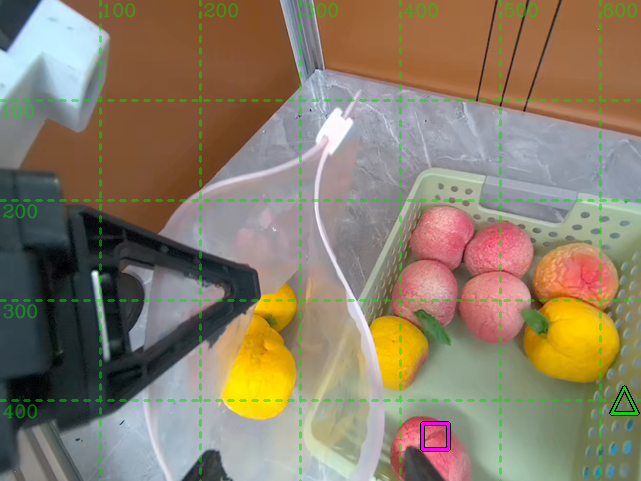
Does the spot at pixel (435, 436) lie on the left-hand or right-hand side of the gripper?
right
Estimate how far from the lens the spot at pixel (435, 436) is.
10.2in
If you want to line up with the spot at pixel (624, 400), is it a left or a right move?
right
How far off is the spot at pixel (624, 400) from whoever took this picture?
9.3in
